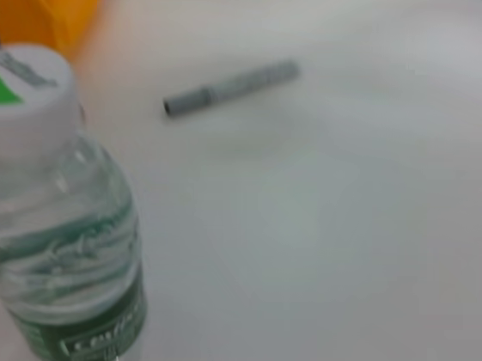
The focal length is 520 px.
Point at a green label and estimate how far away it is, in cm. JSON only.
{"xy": [89, 344], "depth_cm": 21.8}
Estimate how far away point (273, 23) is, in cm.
46.2
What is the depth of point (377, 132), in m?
0.379
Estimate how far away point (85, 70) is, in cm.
41.5
